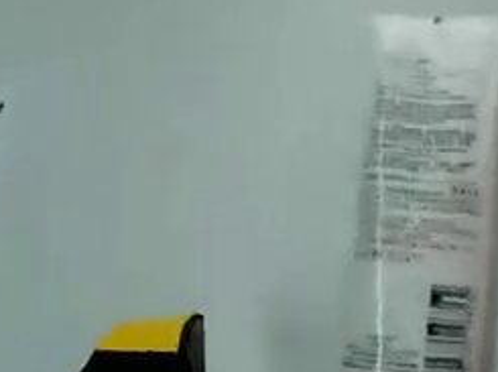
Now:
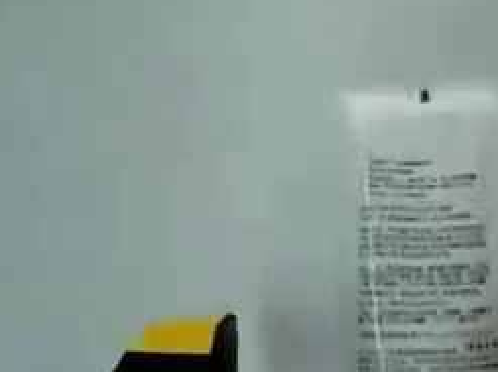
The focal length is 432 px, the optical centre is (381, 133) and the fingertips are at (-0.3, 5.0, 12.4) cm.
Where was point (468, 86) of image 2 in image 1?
[476, 16]
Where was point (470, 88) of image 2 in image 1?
[478, 17]
